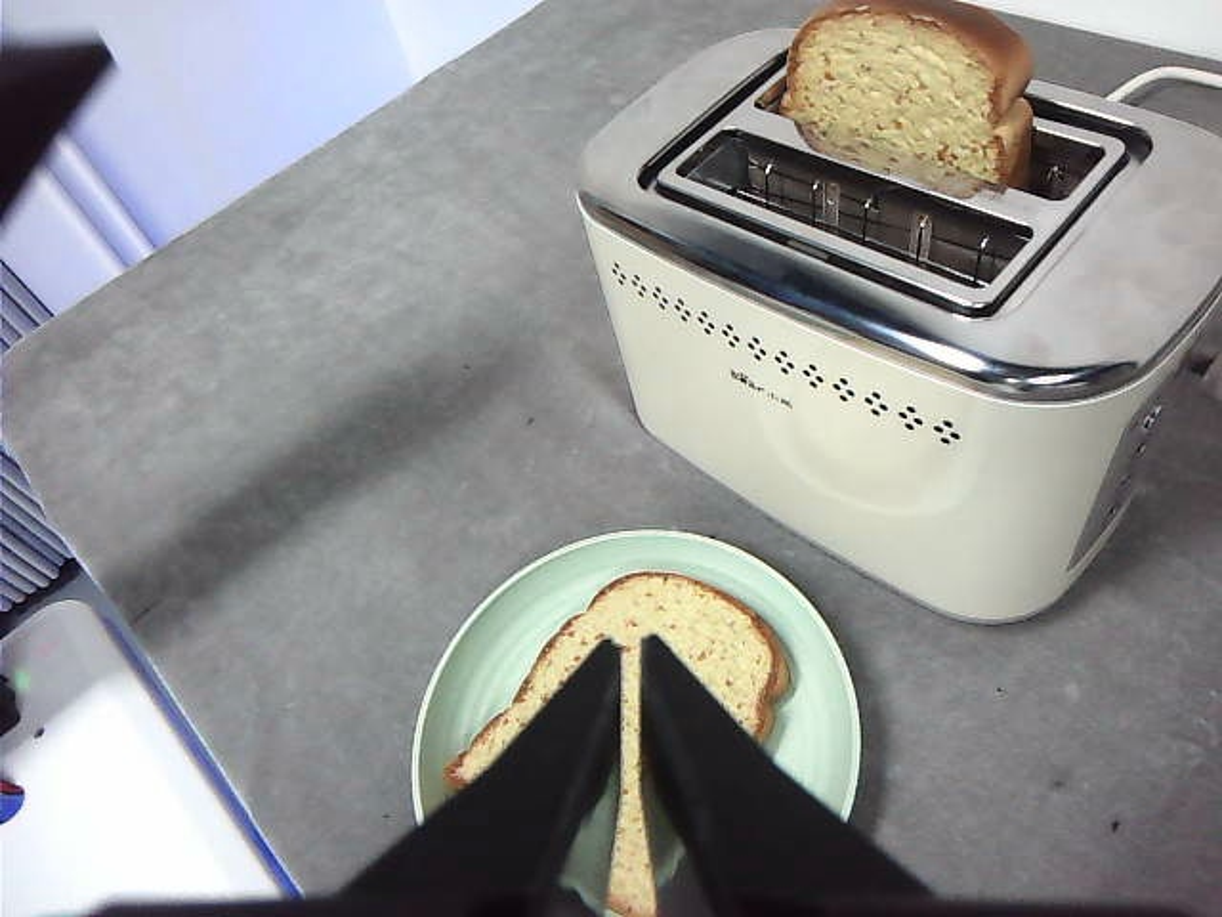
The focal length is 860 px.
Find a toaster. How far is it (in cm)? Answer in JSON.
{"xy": [860, 411], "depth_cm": 32.5}
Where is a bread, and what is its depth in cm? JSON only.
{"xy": [709, 640], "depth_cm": 40.8}
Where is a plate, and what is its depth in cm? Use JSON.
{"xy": [823, 719], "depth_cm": 39.0}
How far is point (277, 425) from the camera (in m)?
0.583
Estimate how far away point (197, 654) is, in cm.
48.3
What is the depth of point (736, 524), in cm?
47.1
